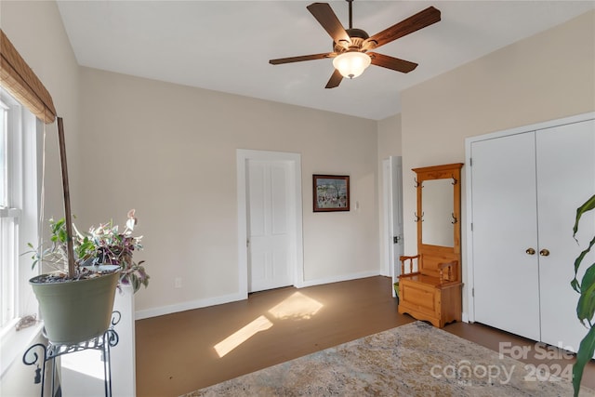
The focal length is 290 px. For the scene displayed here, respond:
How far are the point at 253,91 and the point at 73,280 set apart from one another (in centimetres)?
337

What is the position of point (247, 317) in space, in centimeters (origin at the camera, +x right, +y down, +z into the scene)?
(-58, 139, 337)

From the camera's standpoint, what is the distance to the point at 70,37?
258cm

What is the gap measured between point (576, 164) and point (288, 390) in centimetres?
294

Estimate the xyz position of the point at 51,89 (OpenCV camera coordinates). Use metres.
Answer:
(-1.65, -0.73, 1.94)

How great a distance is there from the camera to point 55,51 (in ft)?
6.70

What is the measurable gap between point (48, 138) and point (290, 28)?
194cm

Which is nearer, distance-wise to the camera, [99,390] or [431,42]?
[99,390]

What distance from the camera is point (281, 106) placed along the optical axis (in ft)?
14.2

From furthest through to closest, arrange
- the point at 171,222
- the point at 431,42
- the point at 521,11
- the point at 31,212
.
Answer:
the point at 171,222
the point at 431,42
the point at 521,11
the point at 31,212

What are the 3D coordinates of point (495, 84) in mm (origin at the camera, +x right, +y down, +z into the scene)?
(1994, -1154, 2918)

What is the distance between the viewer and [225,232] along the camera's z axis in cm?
389

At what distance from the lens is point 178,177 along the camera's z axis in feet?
11.8

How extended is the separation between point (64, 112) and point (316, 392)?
2.82 meters

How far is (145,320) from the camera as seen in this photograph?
3.33m

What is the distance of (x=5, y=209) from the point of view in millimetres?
1366

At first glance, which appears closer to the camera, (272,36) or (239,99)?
(272,36)

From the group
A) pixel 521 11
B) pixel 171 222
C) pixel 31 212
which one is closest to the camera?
pixel 31 212

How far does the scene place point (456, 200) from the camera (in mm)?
3223

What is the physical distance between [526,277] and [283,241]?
2.98m

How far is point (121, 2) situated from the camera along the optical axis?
7.04 ft

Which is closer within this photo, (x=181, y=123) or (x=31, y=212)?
(x=31, y=212)

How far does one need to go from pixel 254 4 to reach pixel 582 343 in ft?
8.32
